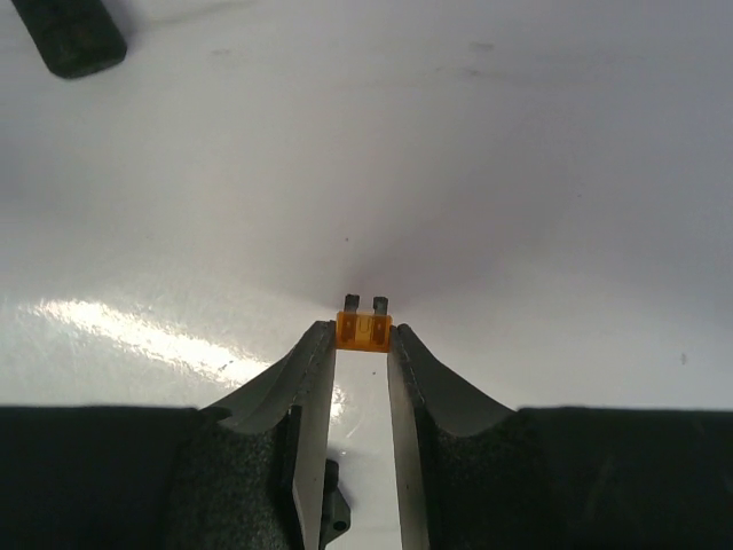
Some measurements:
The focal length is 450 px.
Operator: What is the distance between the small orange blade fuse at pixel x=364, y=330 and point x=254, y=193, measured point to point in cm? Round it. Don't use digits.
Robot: Six centimetres
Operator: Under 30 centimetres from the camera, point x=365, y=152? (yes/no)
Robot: Yes
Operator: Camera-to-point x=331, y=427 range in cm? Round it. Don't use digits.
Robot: Eighteen centimetres
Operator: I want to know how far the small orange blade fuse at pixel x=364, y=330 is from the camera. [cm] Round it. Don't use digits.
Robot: Fourteen centimetres
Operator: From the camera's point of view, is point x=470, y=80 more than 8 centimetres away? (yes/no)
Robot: Yes
